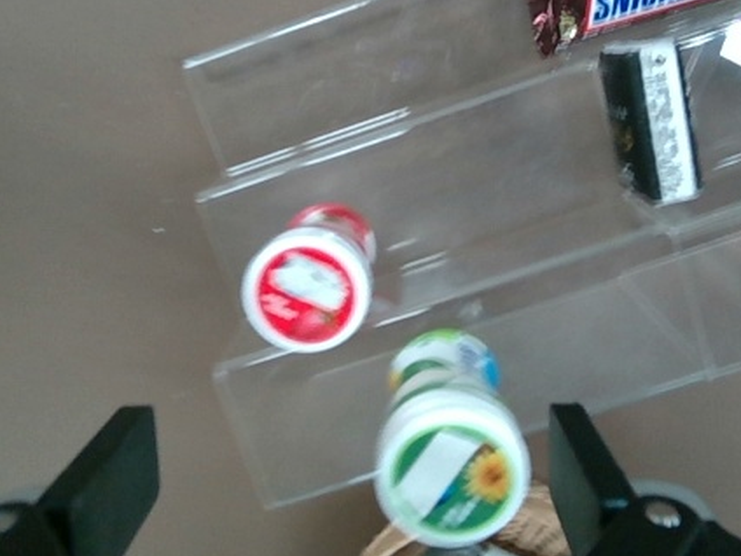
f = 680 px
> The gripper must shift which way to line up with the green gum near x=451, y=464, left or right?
Right.
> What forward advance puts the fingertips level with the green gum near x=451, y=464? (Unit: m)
0.079m.
